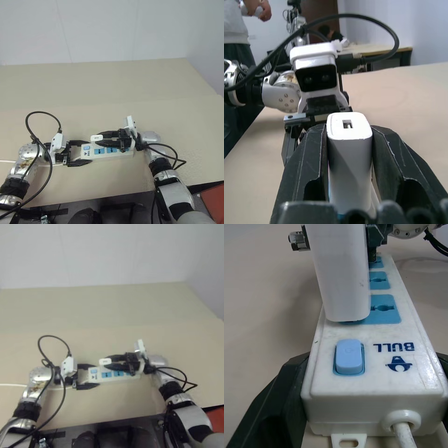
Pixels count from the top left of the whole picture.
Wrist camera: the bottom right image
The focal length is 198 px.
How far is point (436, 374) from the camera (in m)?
0.075
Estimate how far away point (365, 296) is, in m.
0.092
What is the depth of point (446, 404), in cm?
7.2
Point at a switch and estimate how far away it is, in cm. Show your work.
Pixel: (349, 356)
Edges: (335, 357), (362, 357)
Span in pixels = 362 - 335 = 27 px
True span ≈ 1.1 cm
Distance from the camera = focal length · true span / span in pixels = 198 · 1.1 / 27 = 8.1 cm
